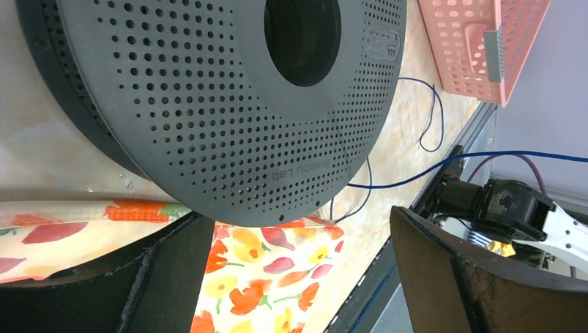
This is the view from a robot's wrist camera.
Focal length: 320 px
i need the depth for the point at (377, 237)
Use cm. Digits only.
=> 43.0
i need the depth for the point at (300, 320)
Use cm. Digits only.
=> 30.9
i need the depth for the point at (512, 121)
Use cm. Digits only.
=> 70.0
